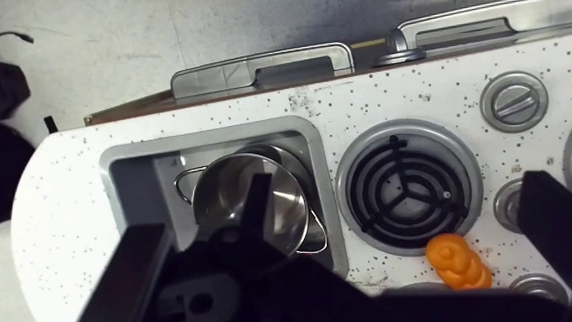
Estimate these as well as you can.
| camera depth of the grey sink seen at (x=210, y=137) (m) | 0.479 |
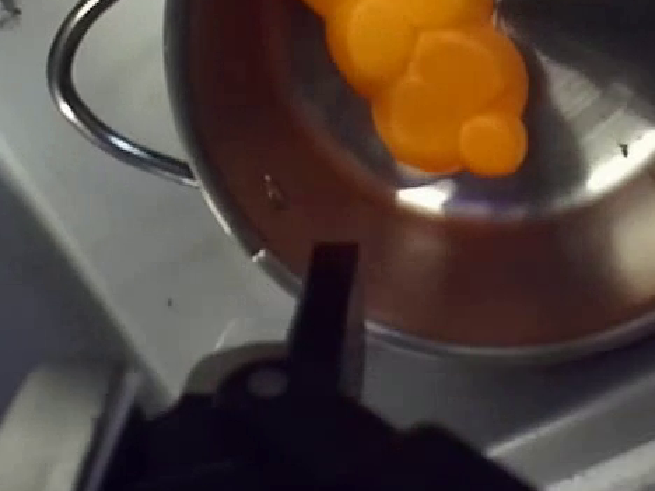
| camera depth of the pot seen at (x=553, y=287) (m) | 0.207 |
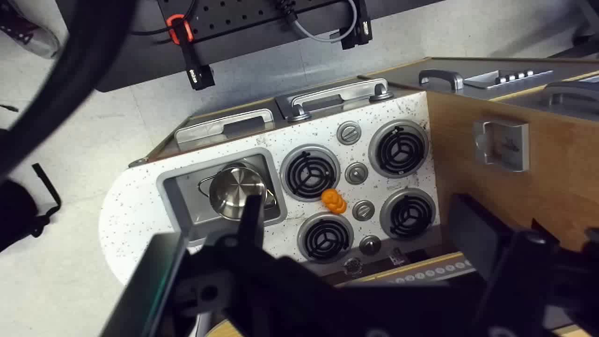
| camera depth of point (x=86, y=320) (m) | 1.497 |
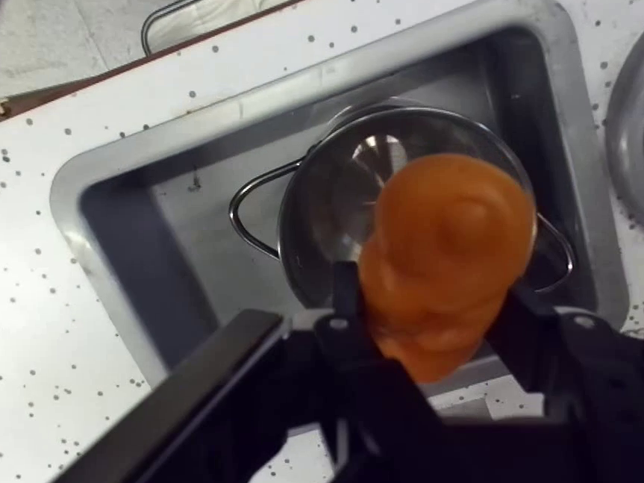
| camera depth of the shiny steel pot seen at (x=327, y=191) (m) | 0.274 |
